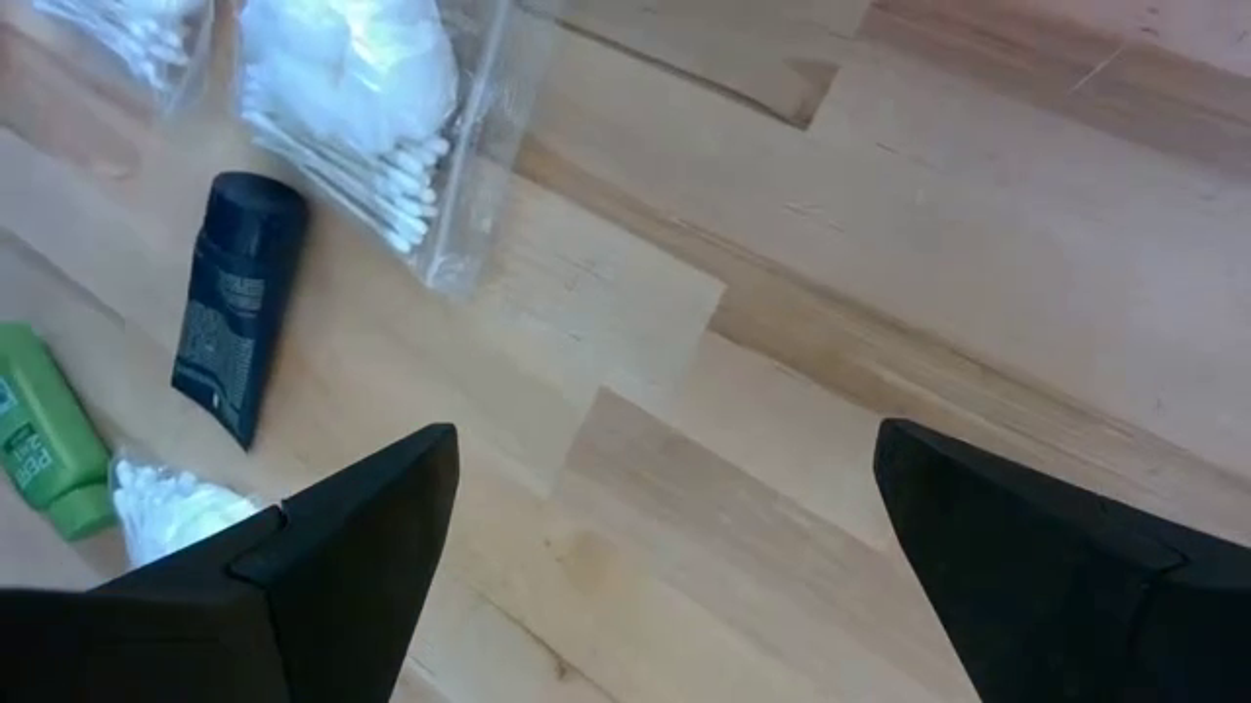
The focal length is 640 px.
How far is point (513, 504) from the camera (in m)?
0.208
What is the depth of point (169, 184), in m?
0.252
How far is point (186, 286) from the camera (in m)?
0.254
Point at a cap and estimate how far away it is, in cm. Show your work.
Position in the image: (255, 227)
Opposite edges: (246, 256), (266, 178)
Apparent size = sqrt((266 - 246)^2 + (256 - 178)^2) = 81 px
Actual size ≈ 2.7 cm
Depth = focal length * actual size / apparent size = 640 * 2.7 / 81 = 21.3 cm
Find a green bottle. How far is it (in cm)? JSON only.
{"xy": [53, 455], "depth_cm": 26.7}
